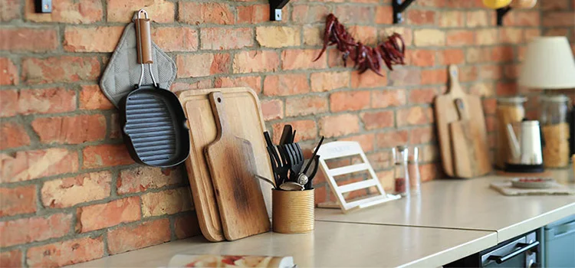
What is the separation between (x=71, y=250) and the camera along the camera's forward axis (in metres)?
1.98

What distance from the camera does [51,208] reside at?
194 cm

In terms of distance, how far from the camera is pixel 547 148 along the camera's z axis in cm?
357

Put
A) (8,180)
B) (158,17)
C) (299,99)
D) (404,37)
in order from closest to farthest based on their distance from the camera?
(8,180) < (158,17) < (299,99) < (404,37)

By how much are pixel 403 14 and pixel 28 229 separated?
181 cm

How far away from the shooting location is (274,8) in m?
2.52

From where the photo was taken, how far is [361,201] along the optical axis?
2709mm

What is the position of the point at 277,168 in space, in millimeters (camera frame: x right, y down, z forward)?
(-30, 100, 2293)

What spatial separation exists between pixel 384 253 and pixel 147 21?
876 millimetres

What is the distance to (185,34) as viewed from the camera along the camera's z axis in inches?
88.7

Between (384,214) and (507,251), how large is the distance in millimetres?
418

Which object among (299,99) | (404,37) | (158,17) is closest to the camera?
(158,17)

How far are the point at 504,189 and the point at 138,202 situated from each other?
1.48 m

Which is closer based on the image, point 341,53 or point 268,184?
point 268,184

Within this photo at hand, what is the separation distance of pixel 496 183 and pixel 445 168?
245mm

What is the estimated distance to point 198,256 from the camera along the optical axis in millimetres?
1963

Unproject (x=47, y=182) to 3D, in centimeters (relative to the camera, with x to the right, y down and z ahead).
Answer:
(-59, 12, 193)

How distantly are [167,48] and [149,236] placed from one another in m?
0.53

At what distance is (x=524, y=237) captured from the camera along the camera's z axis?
2.48m

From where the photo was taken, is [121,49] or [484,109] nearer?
[121,49]

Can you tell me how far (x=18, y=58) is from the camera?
1853 millimetres

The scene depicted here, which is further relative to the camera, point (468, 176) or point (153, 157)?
point (468, 176)

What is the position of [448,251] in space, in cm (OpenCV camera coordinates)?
(42, 31, 206)
